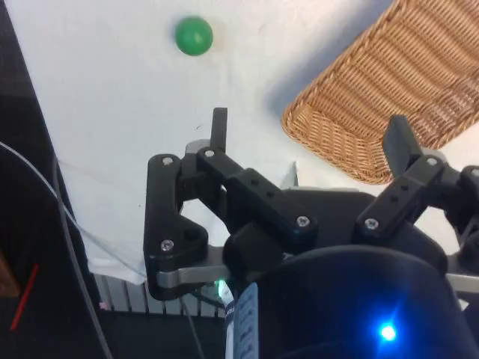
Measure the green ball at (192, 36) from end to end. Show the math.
True size ≈ 4.3 cm
Endpoints: (175, 36), (212, 36)
Apparent size = 212 - 175 = 37 px
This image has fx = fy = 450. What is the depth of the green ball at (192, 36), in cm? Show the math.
Distance from the camera = focal length · true size / apparent size = 450 · 4.3 / 37 = 52.3 cm
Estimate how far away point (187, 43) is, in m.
0.524
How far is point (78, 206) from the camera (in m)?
0.805
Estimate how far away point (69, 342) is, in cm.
114.6
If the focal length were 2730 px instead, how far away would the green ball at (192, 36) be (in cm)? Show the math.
Distance from the camera = focal length · true size / apparent size = 2730 · 4.3 / 37 = 317.3 cm
